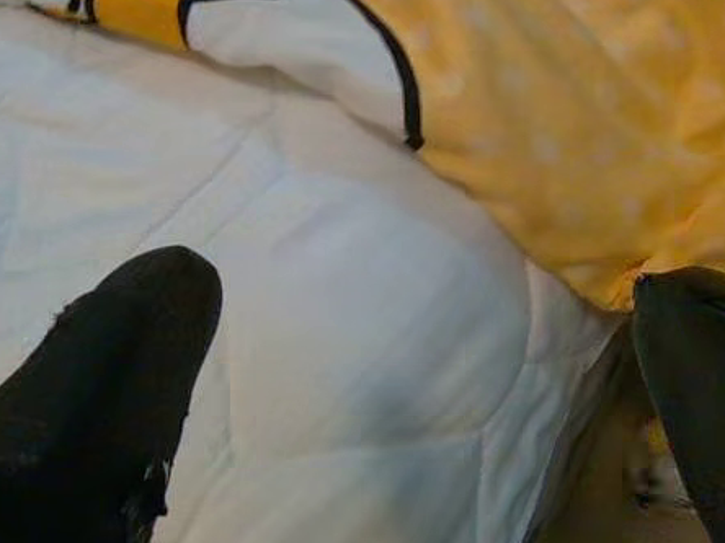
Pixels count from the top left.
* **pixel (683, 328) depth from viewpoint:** 9.0 cm
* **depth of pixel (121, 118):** 27.4 cm
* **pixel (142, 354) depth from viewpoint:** 7.6 cm
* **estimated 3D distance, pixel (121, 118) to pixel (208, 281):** 20.2 cm
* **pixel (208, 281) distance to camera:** 9.9 cm
